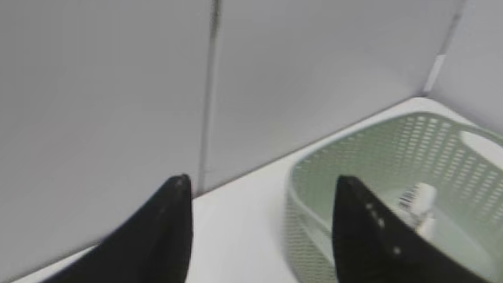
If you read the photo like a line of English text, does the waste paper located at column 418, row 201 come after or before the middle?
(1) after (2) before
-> (1) after
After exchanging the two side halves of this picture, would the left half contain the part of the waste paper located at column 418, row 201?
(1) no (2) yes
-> (2) yes
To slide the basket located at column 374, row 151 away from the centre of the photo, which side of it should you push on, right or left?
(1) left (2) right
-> (1) left
